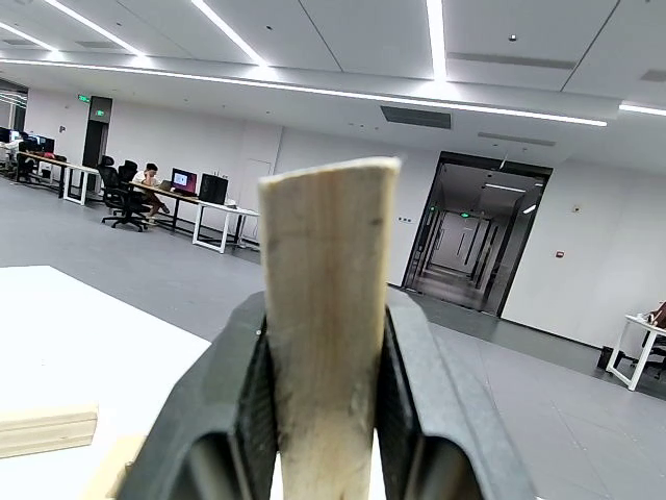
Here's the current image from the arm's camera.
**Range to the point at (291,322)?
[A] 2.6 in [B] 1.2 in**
A

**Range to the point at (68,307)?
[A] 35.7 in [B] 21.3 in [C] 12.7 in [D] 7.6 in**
B

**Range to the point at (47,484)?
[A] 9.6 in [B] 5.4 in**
A

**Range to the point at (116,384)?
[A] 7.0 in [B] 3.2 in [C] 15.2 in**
C

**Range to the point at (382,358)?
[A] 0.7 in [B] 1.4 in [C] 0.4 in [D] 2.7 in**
D

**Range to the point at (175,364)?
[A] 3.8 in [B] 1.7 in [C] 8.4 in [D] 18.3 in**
D

